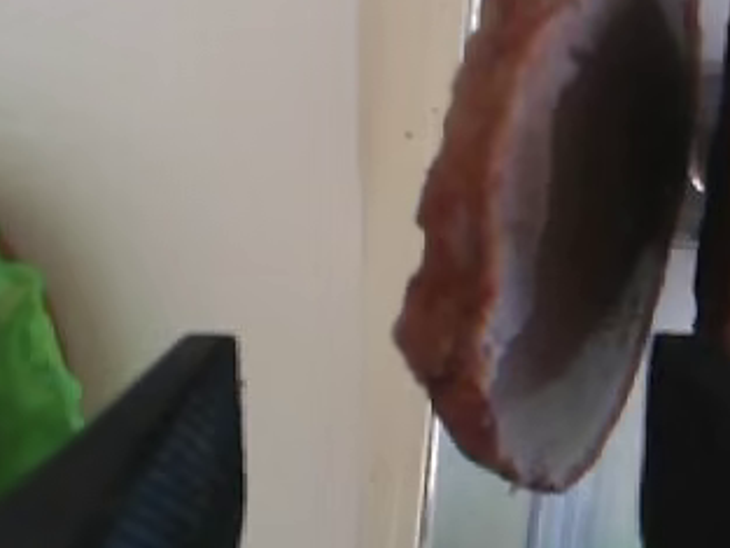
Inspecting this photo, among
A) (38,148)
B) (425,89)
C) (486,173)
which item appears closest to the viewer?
(486,173)

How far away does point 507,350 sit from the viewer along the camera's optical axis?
0.148 metres

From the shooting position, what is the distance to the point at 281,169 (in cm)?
24.2

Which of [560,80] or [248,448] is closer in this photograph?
[560,80]

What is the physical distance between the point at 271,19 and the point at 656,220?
0.294ft

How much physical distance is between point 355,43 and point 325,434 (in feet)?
0.285

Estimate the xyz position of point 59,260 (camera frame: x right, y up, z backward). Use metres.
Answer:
(-0.068, 0.003, -0.261)

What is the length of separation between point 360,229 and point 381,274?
11 mm

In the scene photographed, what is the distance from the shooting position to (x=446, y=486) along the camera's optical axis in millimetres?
250

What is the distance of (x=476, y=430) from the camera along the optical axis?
151 mm

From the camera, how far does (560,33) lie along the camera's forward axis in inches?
5.64

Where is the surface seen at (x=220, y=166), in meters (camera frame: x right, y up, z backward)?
(-0.031, 0.023, -0.245)

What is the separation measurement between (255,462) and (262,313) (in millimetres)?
35

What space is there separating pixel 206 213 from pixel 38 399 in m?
0.051

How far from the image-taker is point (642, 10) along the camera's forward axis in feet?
0.549

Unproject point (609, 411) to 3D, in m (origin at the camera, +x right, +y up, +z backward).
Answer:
(0.042, -0.024, -0.196)

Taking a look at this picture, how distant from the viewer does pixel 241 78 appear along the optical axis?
0.238 metres

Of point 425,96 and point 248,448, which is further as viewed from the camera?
point 248,448

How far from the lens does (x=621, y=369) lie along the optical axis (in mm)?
199

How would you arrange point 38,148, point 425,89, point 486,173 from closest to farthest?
point 486,173, point 425,89, point 38,148

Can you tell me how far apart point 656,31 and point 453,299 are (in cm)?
6.3

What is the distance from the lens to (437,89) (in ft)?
0.753

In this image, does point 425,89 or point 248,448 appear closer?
point 425,89
